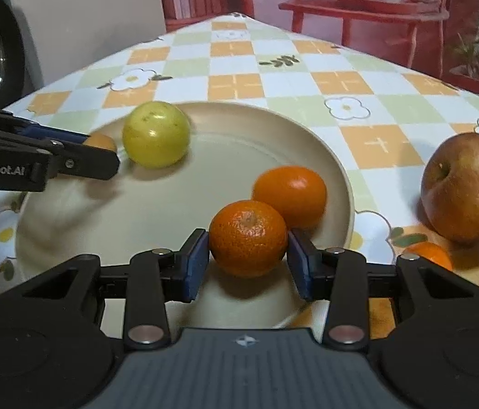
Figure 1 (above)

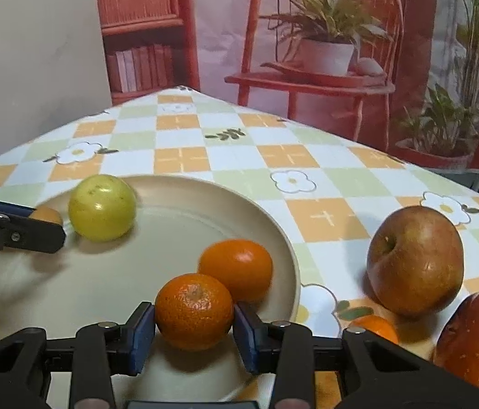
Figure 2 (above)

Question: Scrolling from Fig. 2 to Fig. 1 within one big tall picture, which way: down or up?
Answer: down

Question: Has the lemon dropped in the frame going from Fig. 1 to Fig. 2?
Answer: yes

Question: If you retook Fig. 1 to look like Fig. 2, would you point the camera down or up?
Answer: up

